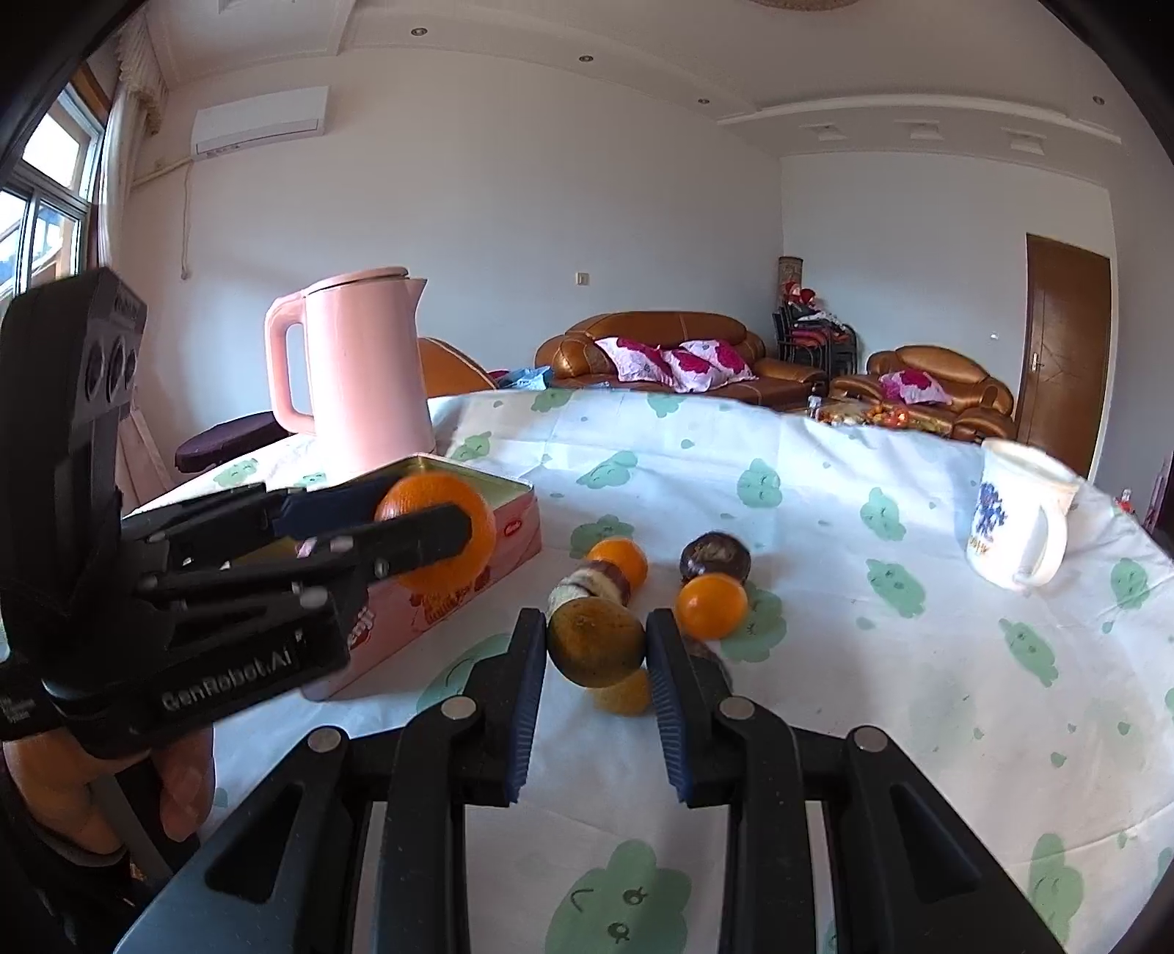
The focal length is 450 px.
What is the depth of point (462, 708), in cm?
7.8
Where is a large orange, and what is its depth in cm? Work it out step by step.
Location: (711, 607)
Endpoints: (674, 606), (748, 606)
Size in the image = 748 − 674 = 74 px
Real size ≈ 3.9 cm
Distance from the camera = focal length × real size / size in the image = 450 × 3.9 / 74 = 23.7 cm
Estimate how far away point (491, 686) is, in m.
0.09
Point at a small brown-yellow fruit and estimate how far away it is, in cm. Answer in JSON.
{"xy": [629, 697], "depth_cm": 17.6}
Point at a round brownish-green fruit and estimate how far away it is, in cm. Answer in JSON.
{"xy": [593, 637], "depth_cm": 11.1}
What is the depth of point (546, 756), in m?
0.17
